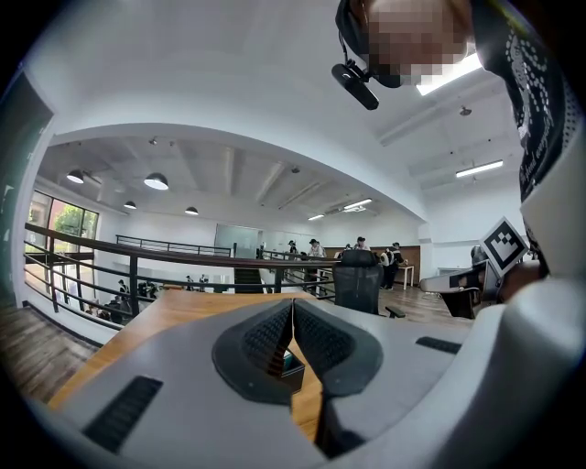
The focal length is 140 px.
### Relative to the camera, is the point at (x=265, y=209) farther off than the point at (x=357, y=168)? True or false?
true

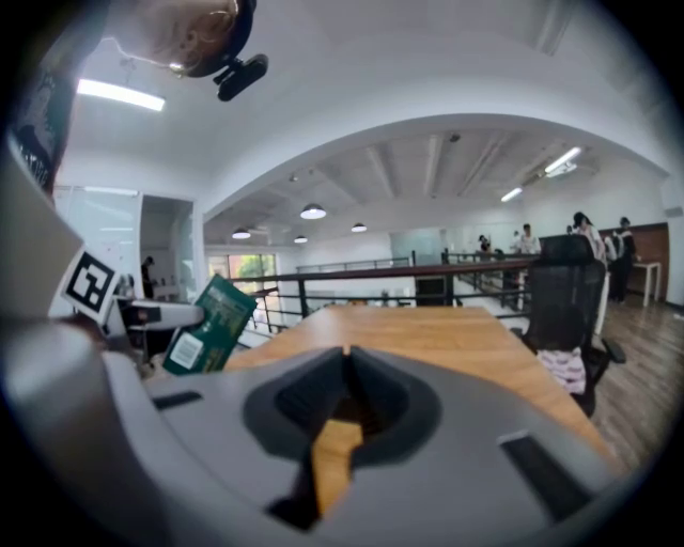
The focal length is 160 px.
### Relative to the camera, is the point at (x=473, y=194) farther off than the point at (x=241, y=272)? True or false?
false

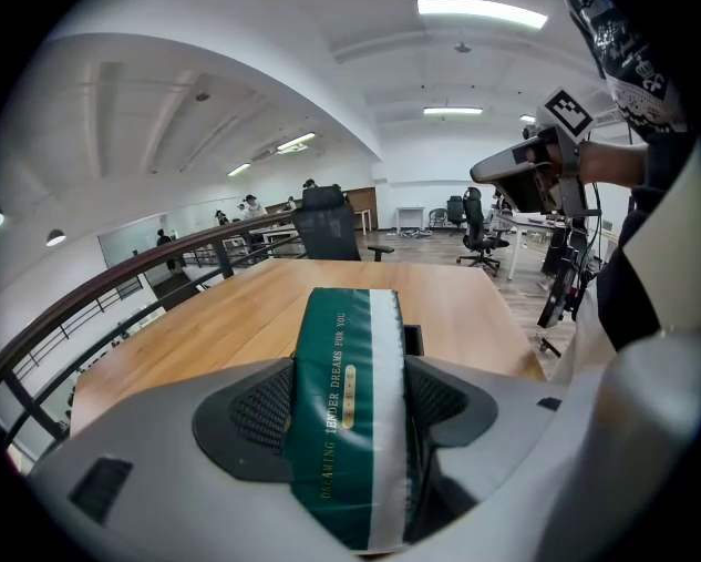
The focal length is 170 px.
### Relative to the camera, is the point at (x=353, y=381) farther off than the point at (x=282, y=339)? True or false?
false

